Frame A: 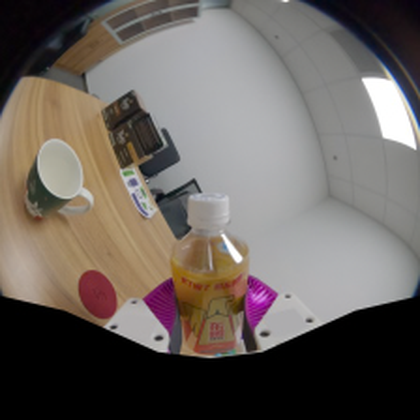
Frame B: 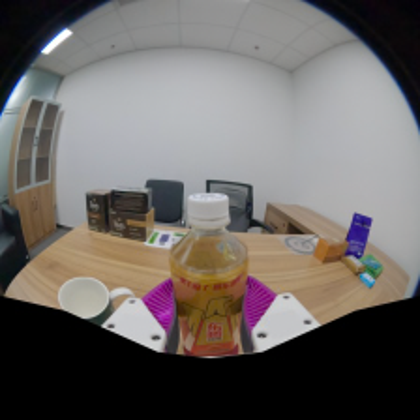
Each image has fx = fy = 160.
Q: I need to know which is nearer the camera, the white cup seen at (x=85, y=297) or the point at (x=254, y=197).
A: the white cup seen at (x=85, y=297)
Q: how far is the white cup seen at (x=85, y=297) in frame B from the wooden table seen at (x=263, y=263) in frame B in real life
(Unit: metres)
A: 0.47 m
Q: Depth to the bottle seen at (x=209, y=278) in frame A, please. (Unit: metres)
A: 0.08 m
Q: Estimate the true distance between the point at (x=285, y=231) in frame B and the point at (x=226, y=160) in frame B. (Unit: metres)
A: 0.93 m
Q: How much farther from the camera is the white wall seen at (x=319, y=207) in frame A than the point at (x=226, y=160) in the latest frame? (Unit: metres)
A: 0.25 m
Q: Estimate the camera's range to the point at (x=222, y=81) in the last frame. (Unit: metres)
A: 1.38 m
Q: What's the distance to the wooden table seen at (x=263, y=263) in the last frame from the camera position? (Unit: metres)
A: 0.47 m
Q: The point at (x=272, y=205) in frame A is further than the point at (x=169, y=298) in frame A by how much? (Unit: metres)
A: 1.77 m
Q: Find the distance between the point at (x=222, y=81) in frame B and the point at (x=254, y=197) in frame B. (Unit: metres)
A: 1.37 m
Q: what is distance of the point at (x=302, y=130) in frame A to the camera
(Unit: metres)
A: 1.58 m
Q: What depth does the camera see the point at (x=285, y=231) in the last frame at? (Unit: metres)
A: 1.11 m
